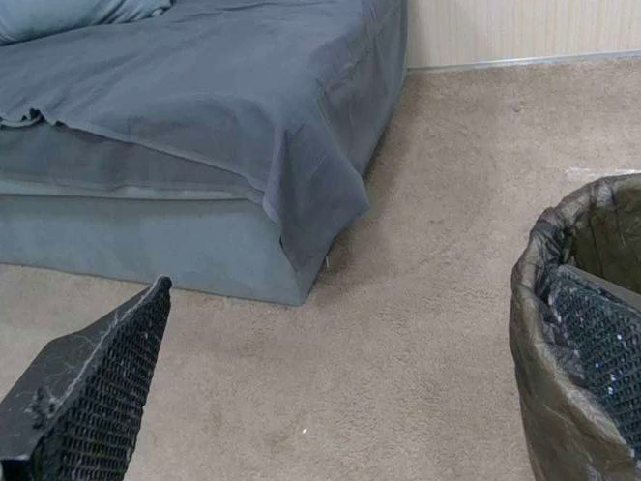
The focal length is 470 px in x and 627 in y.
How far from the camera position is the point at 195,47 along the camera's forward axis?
860mm

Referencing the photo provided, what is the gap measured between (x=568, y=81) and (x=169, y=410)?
101.1 cm

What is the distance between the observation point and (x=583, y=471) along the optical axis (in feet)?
0.94

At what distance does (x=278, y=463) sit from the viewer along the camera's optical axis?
618 mm

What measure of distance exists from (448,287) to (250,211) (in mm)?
325

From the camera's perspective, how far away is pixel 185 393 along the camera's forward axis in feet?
2.40

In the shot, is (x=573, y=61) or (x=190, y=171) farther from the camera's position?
(x=573, y=61)

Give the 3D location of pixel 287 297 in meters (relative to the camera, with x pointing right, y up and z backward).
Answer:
(-0.056, -0.074, -0.810)

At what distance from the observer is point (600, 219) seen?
426mm

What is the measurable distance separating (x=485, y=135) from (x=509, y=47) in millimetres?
301

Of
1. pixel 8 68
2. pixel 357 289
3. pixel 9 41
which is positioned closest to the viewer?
pixel 357 289

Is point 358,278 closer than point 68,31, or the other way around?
point 358,278

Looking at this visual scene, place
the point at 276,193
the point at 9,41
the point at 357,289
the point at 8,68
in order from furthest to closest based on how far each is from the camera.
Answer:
1. the point at 9,41
2. the point at 8,68
3. the point at 357,289
4. the point at 276,193

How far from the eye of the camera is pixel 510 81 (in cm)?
116.1

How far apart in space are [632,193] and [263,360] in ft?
1.70

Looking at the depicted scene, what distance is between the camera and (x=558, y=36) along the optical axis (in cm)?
116.2

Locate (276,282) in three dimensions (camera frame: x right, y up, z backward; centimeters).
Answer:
(-7.5, -5.4, -80.2)

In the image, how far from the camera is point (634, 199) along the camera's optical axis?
42.0cm

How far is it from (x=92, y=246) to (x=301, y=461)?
0.60 m

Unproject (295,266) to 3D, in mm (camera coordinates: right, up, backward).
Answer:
(-37, -30, -699)

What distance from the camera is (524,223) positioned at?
822 millimetres

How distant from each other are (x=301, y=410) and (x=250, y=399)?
0.268 feet

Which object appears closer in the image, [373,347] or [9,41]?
[373,347]
